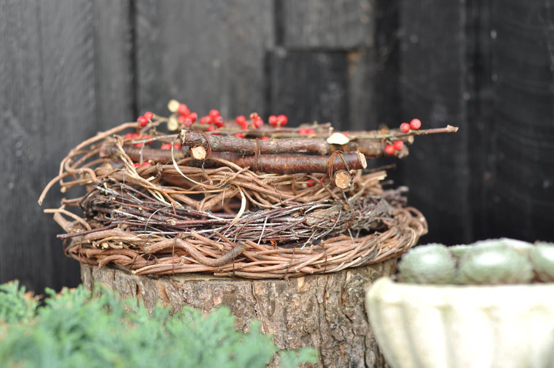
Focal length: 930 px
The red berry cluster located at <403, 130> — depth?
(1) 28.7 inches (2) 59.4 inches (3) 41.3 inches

1

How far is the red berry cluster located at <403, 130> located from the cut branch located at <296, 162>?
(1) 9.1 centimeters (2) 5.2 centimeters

1

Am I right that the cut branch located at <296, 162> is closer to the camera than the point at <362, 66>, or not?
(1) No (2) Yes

2

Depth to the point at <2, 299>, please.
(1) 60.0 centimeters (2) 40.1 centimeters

1

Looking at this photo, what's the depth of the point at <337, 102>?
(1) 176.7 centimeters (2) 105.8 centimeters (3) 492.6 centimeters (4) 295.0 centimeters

2

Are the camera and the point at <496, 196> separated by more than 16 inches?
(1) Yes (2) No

1

